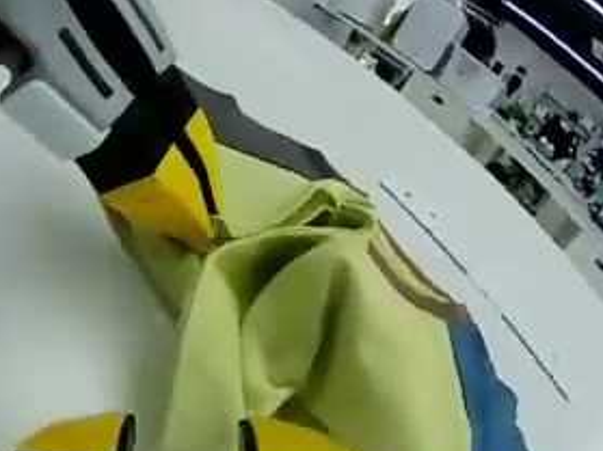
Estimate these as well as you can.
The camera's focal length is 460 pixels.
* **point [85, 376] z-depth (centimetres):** 12.9
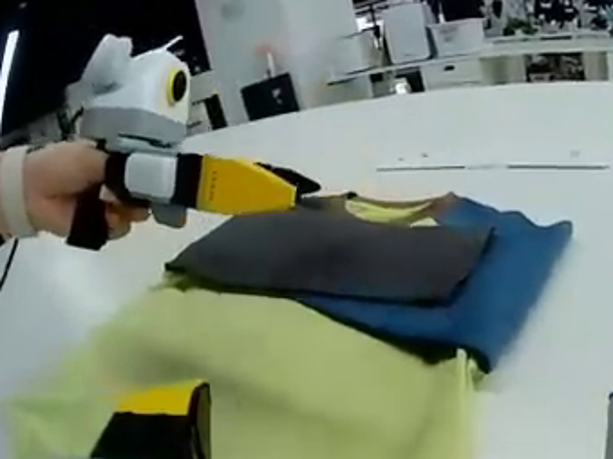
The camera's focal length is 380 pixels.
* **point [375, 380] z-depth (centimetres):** 19.1
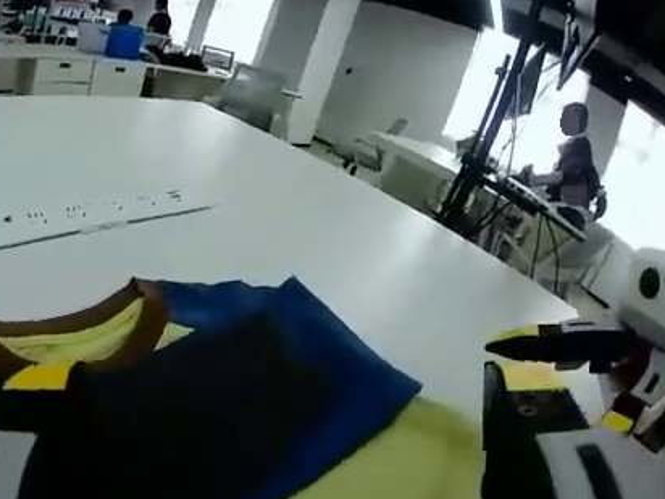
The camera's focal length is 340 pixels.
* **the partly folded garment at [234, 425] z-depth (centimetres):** 16.4
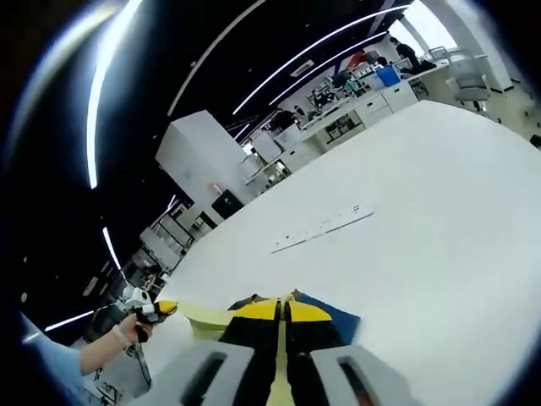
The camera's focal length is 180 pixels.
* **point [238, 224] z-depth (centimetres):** 100.2
